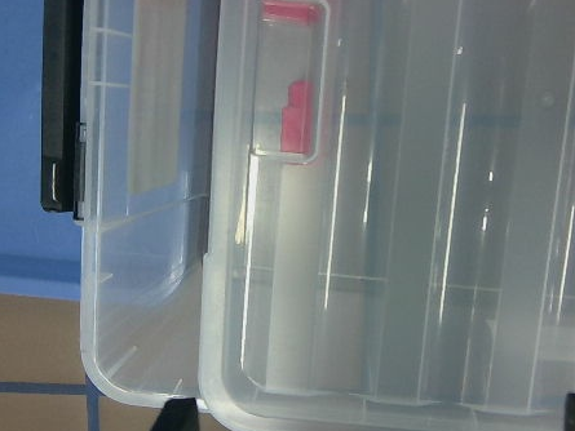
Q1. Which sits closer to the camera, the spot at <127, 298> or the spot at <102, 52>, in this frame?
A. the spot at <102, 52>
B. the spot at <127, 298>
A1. A. the spot at <102, 52>

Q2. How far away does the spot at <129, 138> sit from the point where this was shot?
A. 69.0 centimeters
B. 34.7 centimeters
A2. B. 34.7 centimeters

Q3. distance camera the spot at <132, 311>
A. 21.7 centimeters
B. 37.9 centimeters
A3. B. 37.9 centimeters

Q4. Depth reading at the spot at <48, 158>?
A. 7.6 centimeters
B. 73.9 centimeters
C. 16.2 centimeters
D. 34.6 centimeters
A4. D. 34.6 centimeters

